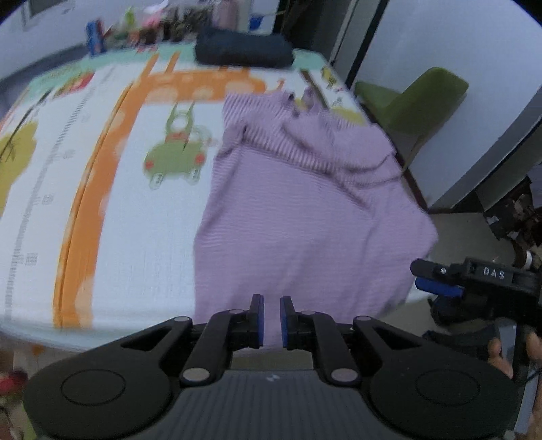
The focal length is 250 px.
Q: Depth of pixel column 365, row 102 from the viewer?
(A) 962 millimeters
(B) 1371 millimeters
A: B
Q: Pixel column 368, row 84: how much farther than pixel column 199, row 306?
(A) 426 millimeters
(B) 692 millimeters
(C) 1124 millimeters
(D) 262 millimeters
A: C
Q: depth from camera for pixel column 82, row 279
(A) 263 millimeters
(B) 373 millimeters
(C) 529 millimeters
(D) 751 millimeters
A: A
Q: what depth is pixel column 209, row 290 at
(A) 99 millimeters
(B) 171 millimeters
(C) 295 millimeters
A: C
